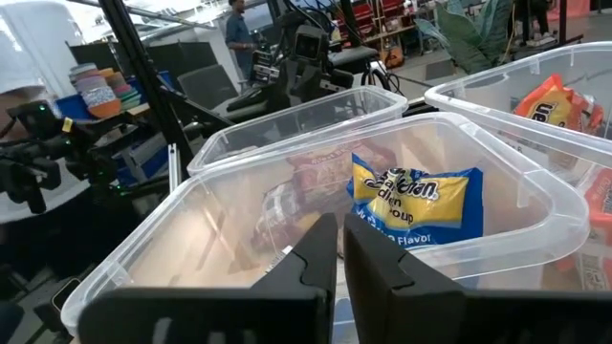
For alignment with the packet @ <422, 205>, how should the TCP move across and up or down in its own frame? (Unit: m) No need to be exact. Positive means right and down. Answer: 0.07, 0.04
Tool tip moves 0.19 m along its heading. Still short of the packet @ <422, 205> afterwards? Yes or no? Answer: No
